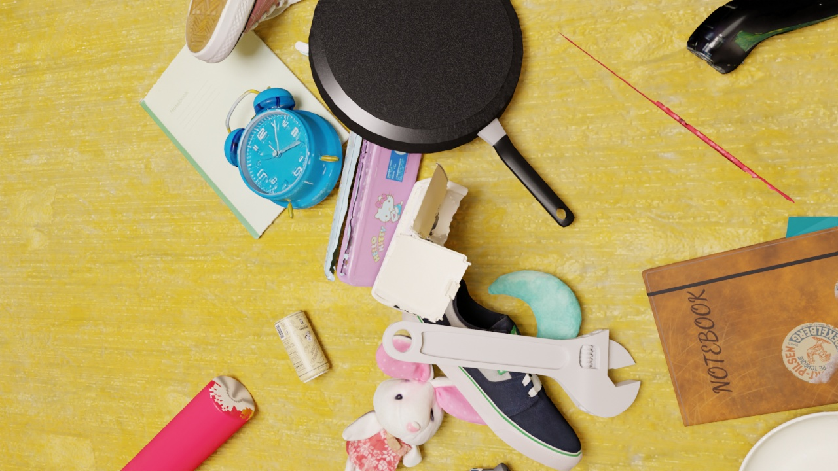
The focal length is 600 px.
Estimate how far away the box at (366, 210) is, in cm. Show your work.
Edge pixels: (385, 148), (351, 285)
True size: about 15.8 cm
Size in the image = sqrt((385 - 351)^2 + (285 - 148)^2) = 141 px
Distance from the camera = focal length * true size / size in the image = 600 * 15.8 / 141 = 67.2 cm
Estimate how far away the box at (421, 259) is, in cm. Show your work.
Edge pixels: (440, 165), (382, 304)
True size: about 14.7 cm
Size in the image = sqrt((440 - 382)^2 + (304 - 165)^2) = 151 px
Distance from the camera = focal length * true size / size in the image = 600 * 14.7 / 151 = 58.4 cm
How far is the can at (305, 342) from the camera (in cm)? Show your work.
Edge pixels: (287, 315), (317, 377)
True size: about 8.2 cm
Size in the image = sqrt((317 - 287)^2 + (377 - 315)^2) = 69 px
Distance from the camera = focal length * true size / size in the image = 600 * 8.2 / 69 = 71.3 cm
